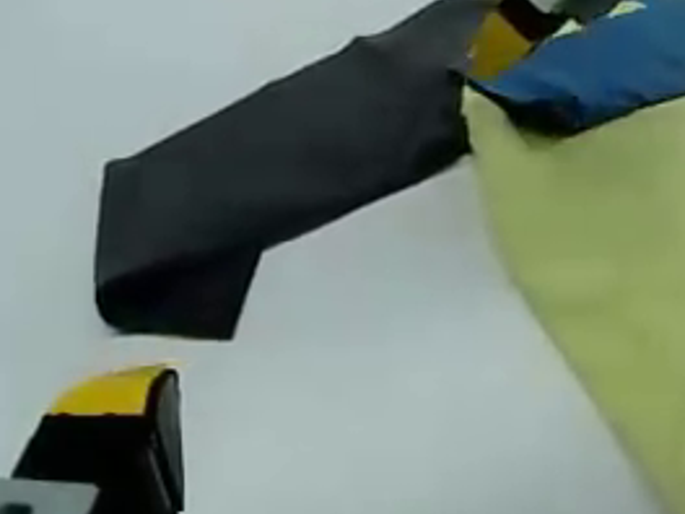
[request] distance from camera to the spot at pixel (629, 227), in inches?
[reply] 9.3 inches
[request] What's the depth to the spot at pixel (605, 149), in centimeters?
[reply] 27.2 centimeters
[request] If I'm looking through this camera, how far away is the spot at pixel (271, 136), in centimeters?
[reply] 30.7 centimeters
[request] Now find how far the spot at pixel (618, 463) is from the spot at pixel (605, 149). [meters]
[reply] 0.179 meters
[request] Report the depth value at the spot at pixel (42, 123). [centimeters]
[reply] 34.9 centimeters
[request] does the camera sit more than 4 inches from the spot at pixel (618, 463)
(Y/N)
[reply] Y
